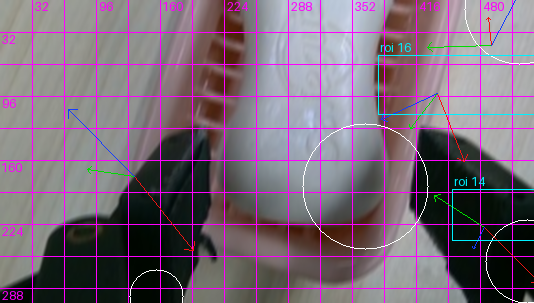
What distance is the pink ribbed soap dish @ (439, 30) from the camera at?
12 centimeters

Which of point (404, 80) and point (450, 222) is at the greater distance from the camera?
point (404, 80)

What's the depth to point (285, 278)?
15 centimeters

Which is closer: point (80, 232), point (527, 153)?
point (80, 232)

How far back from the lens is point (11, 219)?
16 centimeters

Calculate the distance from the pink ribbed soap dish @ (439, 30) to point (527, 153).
7 centimeters

